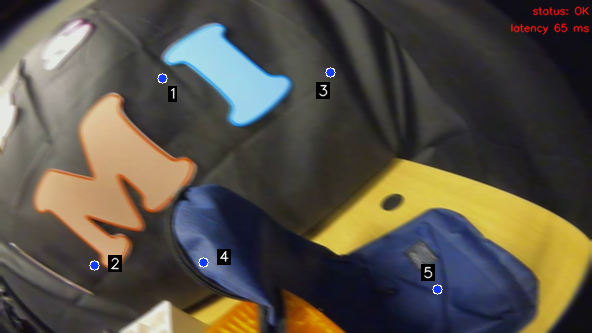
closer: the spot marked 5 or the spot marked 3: the spot marked 5
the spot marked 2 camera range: 30.1 centimetres
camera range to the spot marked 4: 10.2 centimetres
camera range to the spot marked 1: 36.9 centimetres
